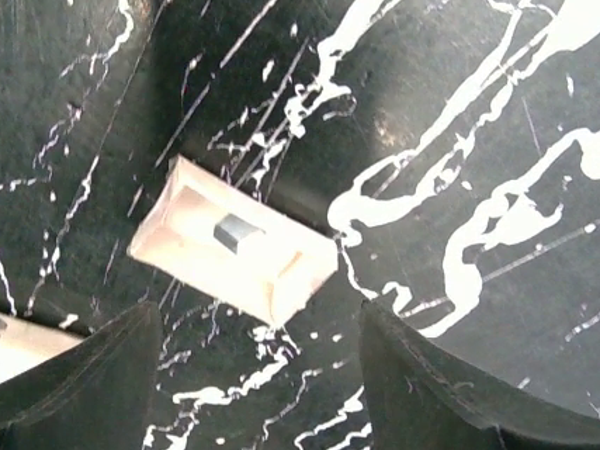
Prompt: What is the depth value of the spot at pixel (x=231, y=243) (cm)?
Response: The camera is 17 cm from the spot at pixel (x=231, y=243).

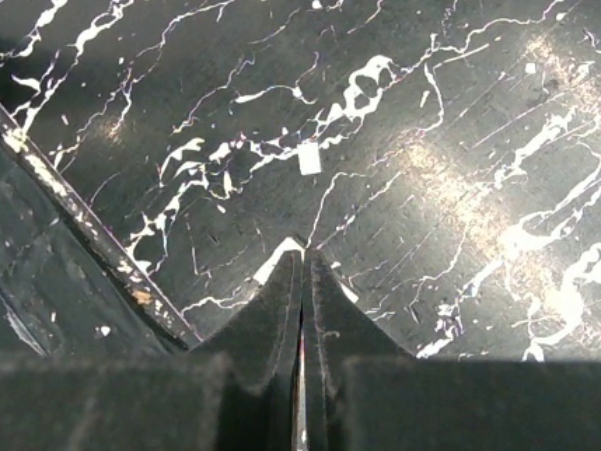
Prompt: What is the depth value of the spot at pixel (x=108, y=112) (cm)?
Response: The camera is 36 cm from the spot at pixel (x=108, y=112).

